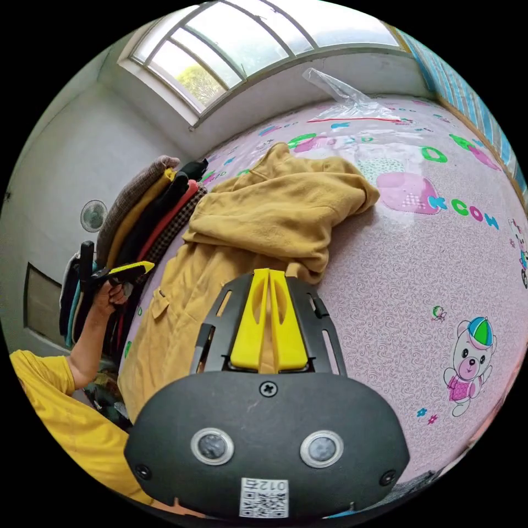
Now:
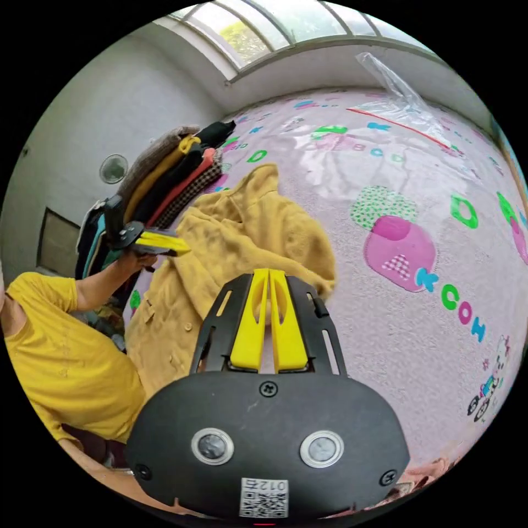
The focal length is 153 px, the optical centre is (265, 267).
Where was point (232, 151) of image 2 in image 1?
[213, 181]
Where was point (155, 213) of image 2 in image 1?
[143, 249]
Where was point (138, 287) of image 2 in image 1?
[133, 336]
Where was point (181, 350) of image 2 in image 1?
hidden
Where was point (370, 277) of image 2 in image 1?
[399, 216]
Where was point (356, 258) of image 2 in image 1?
[378, 207]
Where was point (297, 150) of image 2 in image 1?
hidden
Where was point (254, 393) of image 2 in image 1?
on the gripper
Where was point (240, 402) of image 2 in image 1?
on the gripper
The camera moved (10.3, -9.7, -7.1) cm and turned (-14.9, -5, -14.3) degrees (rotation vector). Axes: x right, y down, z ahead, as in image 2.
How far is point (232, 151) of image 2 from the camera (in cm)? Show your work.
Match in image 1: (213, 181)
Lens distortion: too large to triangulate
Estimated depth ≈ 76.6 cm
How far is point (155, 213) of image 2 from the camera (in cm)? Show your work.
Match in image 1: (143, 249)
Lens distortion: too large to triangulate
Estimated depth ≈ 69.6 cm
